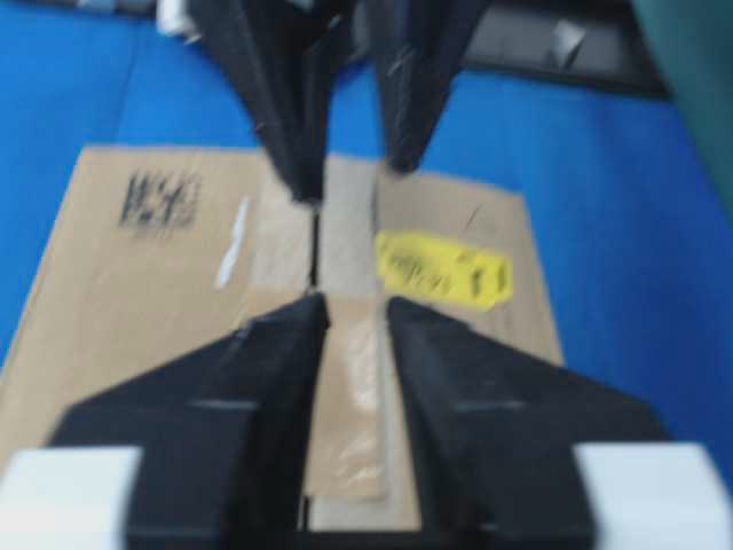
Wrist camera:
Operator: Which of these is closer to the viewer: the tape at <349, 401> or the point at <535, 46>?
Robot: tape at <349, 401>
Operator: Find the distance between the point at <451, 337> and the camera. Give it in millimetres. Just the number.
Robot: 118
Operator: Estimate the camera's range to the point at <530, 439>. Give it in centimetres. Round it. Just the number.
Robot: 8
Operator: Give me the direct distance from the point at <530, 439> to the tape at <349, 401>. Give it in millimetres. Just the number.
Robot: 187
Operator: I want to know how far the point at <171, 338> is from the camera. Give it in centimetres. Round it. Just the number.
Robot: 27
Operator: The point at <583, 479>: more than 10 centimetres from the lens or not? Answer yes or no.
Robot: no
